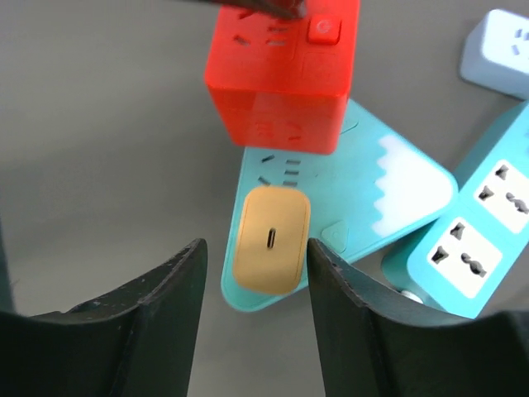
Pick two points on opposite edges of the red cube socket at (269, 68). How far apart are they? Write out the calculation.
True size ≈ 5.5 cm
Edge pixels: (207, 62), (351, 78)
Size in pixels = sqrt((351 - 207)^2 + (78 - 62)^2) = 145 px
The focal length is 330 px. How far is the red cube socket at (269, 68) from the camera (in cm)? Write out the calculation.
Depth = focal length * true size / size in pixels = 330 * 5.5 / 145 = 12.5 cm
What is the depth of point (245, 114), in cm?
13.7
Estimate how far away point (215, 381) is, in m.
0.182
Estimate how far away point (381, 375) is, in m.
0.059
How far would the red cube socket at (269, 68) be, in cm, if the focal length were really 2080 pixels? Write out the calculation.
Depth = focal length * true size / size in pixels = 2080 * 5.5 / 145 = 78.9 cm
